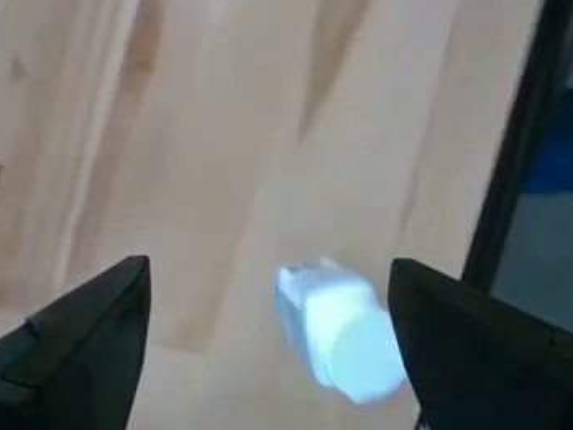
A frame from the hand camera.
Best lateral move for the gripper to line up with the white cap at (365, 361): right.
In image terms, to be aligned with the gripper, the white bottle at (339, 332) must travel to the left.
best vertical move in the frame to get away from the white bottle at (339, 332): up
